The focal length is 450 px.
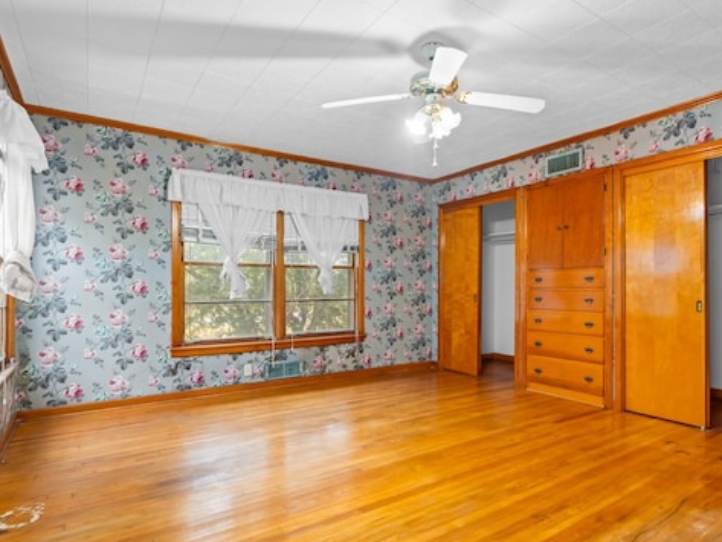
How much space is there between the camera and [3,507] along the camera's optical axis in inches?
93.2

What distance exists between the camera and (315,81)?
321cm

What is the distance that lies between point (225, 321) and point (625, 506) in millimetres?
3822

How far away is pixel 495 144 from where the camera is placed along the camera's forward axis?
14.4ft

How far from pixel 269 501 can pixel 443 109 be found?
93.7 inches

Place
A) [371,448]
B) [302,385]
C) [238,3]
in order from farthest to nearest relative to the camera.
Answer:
[302,385]
[371,448]
[238,3]

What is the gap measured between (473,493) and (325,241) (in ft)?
11.3

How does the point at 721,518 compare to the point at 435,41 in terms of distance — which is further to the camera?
the point at 435,41

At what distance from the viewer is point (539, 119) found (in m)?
3.71

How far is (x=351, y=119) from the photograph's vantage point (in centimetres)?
390

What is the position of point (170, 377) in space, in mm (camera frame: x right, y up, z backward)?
(-1755, -1005, -4416)

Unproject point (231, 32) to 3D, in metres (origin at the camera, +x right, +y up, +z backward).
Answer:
(-0.71, 1.34, -2.68)

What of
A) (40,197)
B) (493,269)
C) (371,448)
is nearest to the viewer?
(371,448)

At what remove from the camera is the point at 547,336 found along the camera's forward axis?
174 inches

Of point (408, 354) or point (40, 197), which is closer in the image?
point (40, 197)

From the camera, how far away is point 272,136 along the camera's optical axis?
4.43 meters

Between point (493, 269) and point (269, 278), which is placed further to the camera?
point (493, 269)

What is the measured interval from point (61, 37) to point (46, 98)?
115 cm

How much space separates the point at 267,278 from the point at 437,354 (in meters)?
2.47

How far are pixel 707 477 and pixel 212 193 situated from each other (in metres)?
4.52

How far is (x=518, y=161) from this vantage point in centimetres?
480

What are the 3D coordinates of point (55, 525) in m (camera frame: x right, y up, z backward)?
(-1.36, -1.15, -2.17)

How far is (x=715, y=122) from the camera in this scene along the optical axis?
10.4ft
